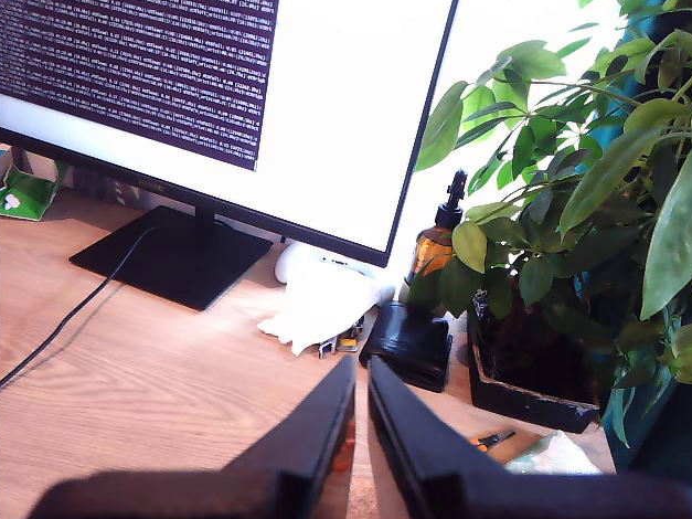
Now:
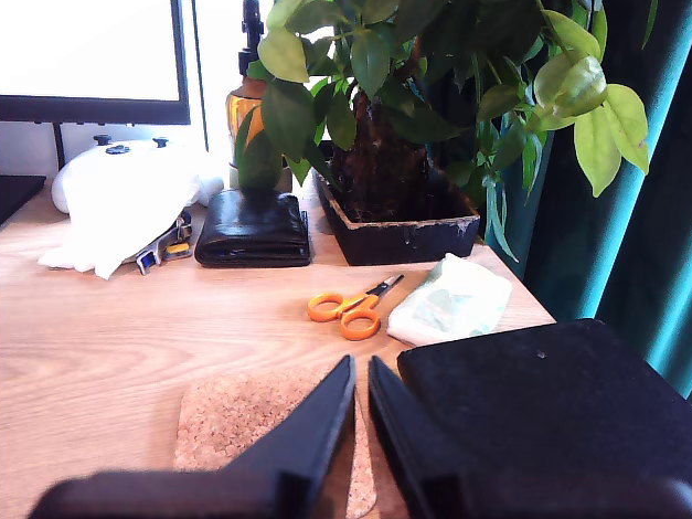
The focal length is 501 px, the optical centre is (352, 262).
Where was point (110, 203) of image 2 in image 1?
[314, 298]
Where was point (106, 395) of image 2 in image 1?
hidden
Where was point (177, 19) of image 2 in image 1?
[402, 202]
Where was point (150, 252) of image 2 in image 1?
[330, 343]
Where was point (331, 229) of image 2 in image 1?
[468, 362]
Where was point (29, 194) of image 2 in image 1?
[259, 256]
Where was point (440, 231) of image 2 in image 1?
[560, 408]
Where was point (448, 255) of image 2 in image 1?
[559, 432]
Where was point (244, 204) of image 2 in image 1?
[405, 324]
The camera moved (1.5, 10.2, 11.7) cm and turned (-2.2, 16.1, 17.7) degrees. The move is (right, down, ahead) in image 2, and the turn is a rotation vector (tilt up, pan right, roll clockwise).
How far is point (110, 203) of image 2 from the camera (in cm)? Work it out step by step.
In image 1: (314, 298)
Lens distortion: small
Corrected for the turn = (314, 298) rotated by (2.2, -16.1, -17.7) degrees = (179, 313)
Disparity in y = 313 − 203 = 110 px
Pixels from centre = 313 − 262 = 51 px
Depth = (focal length × move down − pixels from centre × move ahead) ÷ disparity = (501 × 10.2 − 51 × 11.7) ÷ 110 = (5110.2 − 596.7) ÷ 110 = 4513.5 ÷ 110 = 41.0 cm
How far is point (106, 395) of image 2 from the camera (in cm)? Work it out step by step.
In image 1: hidden, so can't triangulate
Estimated depth ≈ 28.9 cm
